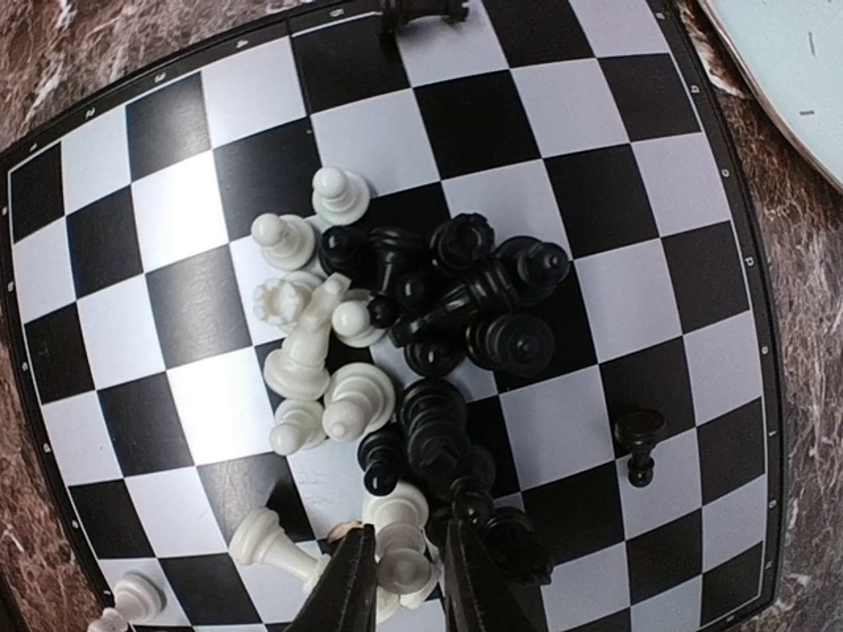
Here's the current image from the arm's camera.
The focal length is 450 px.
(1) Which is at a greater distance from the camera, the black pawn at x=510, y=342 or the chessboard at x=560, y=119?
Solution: chessboard
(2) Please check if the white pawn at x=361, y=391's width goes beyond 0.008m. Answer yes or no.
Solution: Yes
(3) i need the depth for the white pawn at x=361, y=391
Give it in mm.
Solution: 113
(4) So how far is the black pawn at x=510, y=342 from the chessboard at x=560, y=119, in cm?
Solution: 7.9
